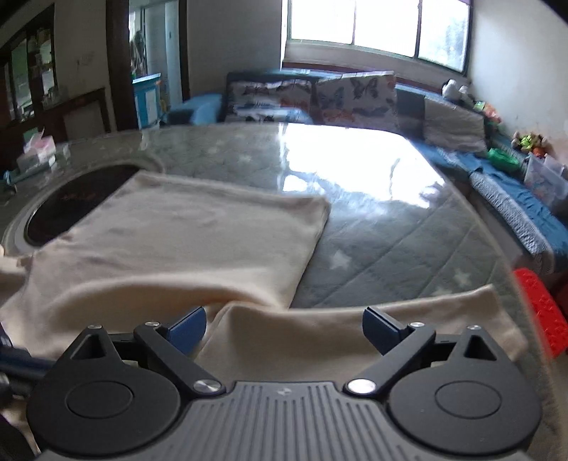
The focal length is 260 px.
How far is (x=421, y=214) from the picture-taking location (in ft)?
0.952

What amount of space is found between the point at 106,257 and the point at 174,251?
0.074 m

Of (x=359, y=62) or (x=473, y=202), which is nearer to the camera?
(x=473, y=202)

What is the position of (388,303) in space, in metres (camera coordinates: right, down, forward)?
(0.079, 0.045, 0.189)

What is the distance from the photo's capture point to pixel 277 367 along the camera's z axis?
14.8 centimetres

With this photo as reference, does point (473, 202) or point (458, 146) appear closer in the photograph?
point (473, 202)

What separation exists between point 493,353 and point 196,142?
0.516 m

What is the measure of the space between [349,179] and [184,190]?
0.219m

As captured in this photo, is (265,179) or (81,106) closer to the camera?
(265,179)

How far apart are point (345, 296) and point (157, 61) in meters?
4.440

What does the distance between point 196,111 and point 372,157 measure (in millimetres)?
1222

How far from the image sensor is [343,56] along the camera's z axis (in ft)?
6.639

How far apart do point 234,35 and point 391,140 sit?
5.953 ft

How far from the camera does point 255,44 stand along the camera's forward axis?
156.6cm

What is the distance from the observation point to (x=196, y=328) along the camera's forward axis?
11.2 centimetres

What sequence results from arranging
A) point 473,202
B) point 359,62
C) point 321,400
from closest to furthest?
1. point 321,400
2. point 473,202
3. point 359,62

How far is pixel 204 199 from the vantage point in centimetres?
28.8

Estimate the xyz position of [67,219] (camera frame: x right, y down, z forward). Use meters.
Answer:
(-0.303, -0.036, 0.271)

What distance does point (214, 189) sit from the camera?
30.5 cm

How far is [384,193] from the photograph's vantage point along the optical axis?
32.4 centimetres

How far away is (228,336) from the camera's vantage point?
15.2cm

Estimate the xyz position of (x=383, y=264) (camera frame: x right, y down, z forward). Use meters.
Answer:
(0.087, 0.017, 0.224)

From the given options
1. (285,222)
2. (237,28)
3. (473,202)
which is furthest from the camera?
(237,28)
